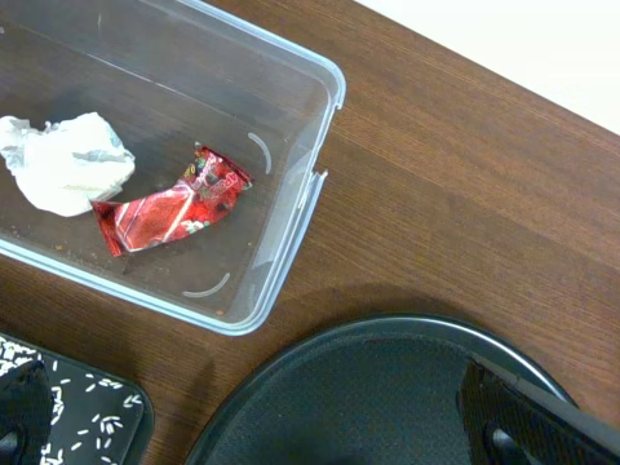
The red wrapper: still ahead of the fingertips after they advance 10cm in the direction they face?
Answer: Yes
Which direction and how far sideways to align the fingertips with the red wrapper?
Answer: 6.0cm to the left
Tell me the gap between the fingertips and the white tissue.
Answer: Approximately 25.2cm
